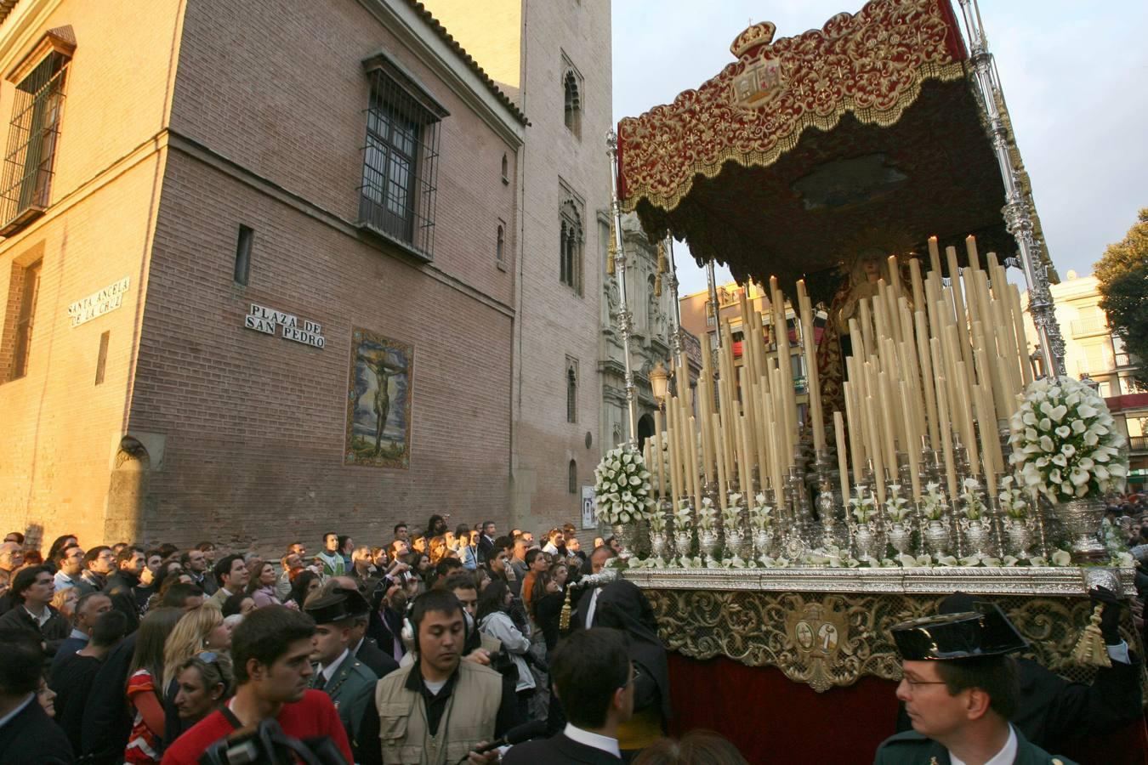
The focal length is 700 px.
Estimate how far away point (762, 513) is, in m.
4.758
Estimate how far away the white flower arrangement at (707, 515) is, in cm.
503.3
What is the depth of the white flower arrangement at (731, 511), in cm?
489.1
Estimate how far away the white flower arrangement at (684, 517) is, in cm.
514.8
